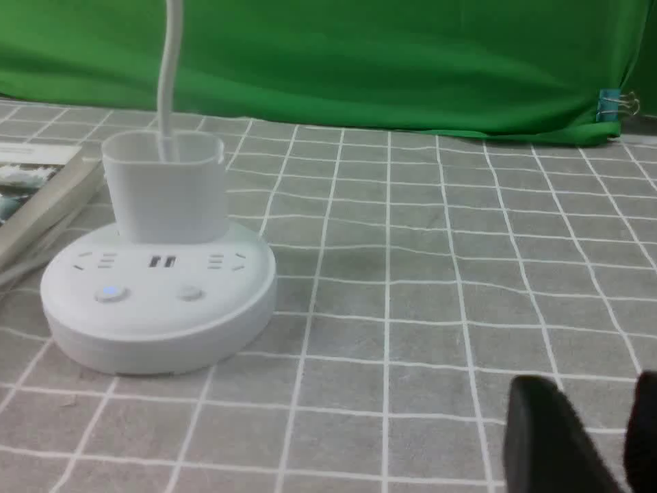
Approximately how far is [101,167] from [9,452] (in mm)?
259

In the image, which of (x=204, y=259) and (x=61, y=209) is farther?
(x=61, y=209)

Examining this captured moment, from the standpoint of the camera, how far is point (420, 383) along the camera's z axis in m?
0.347

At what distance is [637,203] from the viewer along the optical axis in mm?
533

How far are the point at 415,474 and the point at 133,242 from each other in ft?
0.742

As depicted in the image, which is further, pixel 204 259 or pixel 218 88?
pixel 218 88

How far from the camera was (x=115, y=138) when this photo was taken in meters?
0.389

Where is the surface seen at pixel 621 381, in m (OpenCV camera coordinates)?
(0.170, 0.078, 0.351)

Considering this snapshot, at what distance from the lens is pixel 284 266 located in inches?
17.27

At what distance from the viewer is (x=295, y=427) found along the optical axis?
319mm

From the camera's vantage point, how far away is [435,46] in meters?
0.610

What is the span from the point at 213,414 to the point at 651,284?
315 mm

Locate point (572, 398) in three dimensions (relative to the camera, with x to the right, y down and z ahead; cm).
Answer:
(13.6, 8.5, 33.8)

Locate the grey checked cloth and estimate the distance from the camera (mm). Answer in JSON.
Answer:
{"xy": [465, 274], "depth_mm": 436}

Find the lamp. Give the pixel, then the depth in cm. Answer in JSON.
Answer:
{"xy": [156, 300], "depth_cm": 35.3}

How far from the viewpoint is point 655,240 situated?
1.582ft

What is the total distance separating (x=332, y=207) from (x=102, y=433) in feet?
0.853

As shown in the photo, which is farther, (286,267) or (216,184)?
(286,267)

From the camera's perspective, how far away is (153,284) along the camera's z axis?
365mm
